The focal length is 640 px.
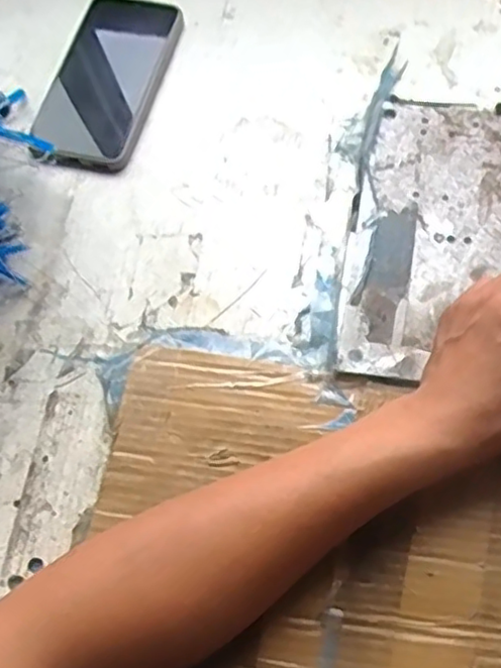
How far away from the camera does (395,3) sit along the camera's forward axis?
0.58m

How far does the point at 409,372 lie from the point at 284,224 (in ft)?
0.50

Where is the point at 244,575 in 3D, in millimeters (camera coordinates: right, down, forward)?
(-3, 124, 320)

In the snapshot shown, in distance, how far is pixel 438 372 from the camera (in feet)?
1.18

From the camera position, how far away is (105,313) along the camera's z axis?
469 millimetres

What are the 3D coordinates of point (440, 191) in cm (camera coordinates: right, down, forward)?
(13.8, -10.1, 46.7)

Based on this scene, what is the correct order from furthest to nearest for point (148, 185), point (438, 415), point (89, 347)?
1. point (148, 185)
2. point (89, 347)
3. point (438, 415)

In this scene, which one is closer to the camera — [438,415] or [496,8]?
[438,415]

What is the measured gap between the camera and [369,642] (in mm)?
341

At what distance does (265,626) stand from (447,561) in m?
0.11

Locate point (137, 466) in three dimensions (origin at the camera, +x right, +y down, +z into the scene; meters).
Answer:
(-0.070, 0.085, 0.409)

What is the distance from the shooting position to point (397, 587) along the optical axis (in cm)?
35.1

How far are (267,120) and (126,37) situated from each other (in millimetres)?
141

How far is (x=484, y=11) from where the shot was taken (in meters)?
0.56

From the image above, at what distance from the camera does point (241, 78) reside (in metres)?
0.56

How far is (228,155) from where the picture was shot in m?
0.52

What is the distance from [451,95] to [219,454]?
0.34 metres

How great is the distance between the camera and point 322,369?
419 mm

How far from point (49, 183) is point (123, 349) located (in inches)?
6.26

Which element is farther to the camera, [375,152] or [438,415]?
[375,152]

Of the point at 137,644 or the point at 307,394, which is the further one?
the point at 307,394

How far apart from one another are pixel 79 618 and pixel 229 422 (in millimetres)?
153

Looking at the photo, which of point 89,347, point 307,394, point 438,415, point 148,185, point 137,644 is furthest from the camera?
point 148,185
